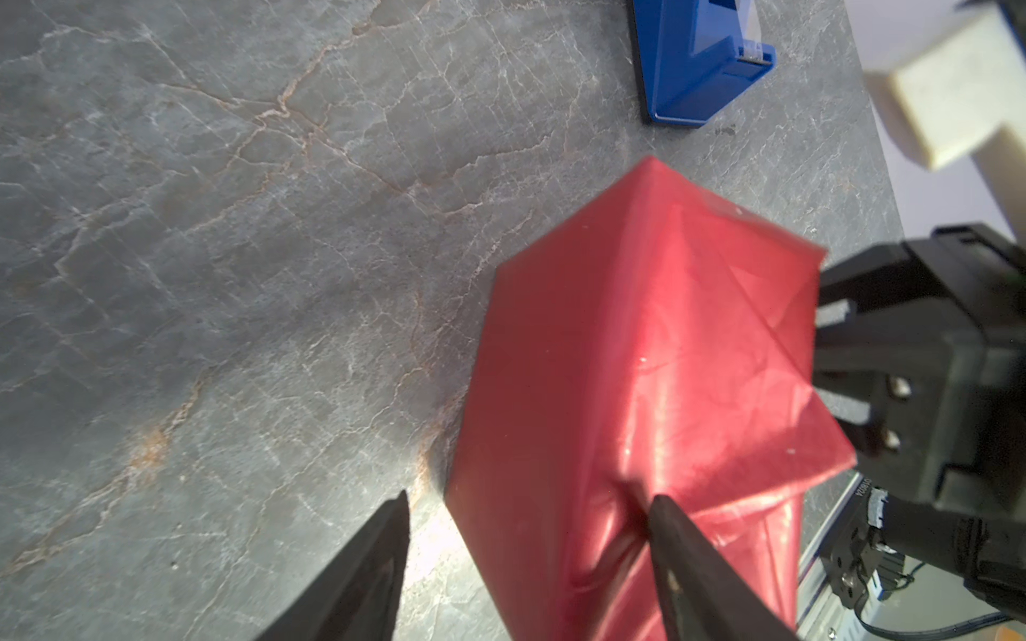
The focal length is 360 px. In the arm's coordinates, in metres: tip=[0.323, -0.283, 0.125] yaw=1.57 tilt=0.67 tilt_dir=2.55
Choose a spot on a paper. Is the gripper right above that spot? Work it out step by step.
Paper: pixel (638, 361)
Spot straight below the gripper: (430, 431)
Gap right in the image ≈ 0.028 m
Gap up in the image ≈ 0.039 m
Image right, in the arm's axes = (cos(yaw), sin(yaw)) = (cos(1.57), sin(1.57)) = (0.001, 1.000)
Image up, in the arm's axes = (-sin(yaw), cos(yaw)) = (-1.000, 0.001)
Move = gap right · image right + gap up · image up = 0.028 · (0.001, 1.000) + 0.039 · (-1.000, 0.001) = (-0.039, 0.028) m
Goal = tip + move = (0.323, -0.283) + (-0.039, 0.028) = (0.284, -0.255) m
Distance to move = √((-0.039)² + 0.028²) = 0.048 m
Lined up (within 0.02 m)? 0.048 ≥ 0.02, so no
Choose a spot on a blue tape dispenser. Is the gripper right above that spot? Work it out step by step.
Blue tape dispenser: pixel (699, 62)
Spot straight below the gripper: (430, 431)
Gap right in the image ≈ 0.153 m
Gap up in the image ≈ 0.210 m
Image right, in the arm's axes = (cos(yaw), sin(yaw)) = (cos(1.57), sin(1.57)) = (0.001, 1.000)
Image up, in the arm's axes = (-sin(yaw), cos(yaw)) = (-1.000, 0.001)
Move = gap right · image right + gap up · image up = 0.153 · (0.001, 1.000) + 0.210 · (-1.000, 0.001) = (-0.210, 0.153) m
Goal = tip + move = (0.323, -0.283) + (-0.210, 0.153) = (0.113, -0.130) m
Distance to move = √((-0.210)² + 0.153²) = 0.260 m
Lined up (within 0.02 m)? 0.260 ≥ 0.02, so no
